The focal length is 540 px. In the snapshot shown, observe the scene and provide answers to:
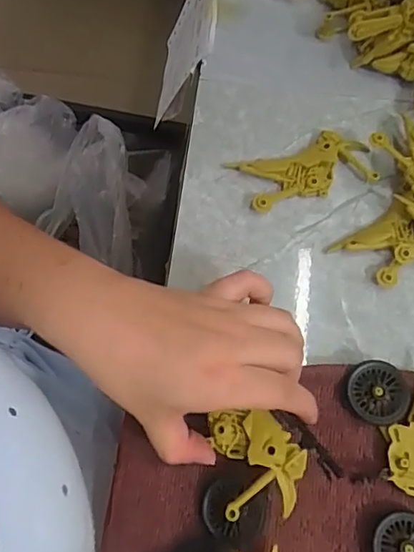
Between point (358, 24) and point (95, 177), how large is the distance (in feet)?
1.524

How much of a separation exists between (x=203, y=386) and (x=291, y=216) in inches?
6.77

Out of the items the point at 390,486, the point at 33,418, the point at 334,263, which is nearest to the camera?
the point at 33,418

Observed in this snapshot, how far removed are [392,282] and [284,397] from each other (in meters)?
0.133

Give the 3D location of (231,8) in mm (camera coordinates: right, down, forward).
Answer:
(21, -232, 463)

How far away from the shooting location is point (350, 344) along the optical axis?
360mm

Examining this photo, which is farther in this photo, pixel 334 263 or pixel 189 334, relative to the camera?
pixel 334 263

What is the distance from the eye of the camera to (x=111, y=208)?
0.799 m

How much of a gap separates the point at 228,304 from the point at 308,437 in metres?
0.086

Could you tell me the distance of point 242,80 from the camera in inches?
17.03

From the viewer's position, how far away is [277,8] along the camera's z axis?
0.464 meters

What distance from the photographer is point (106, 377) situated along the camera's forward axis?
0.268 metres

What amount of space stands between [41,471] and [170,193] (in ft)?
2.246

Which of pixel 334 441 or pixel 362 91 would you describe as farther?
pixel 362 91

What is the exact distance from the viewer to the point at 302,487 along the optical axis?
1.045 feet

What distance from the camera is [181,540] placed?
0.306 m

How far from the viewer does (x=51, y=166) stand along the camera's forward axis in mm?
875

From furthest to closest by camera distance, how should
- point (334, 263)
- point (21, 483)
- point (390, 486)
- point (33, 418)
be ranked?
point (334, 263), point (390, 486), point (33, 418), point (21, 483)

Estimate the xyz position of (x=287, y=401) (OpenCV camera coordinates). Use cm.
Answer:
(4.1, 6.5, 28.5)

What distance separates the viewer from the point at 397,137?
41.9 centimetres

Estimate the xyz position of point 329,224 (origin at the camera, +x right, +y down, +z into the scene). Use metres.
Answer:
(0.087, -0.037, 0.389)

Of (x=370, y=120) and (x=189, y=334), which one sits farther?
(x=370, y=120)

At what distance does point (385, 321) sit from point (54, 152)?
0.682 metres
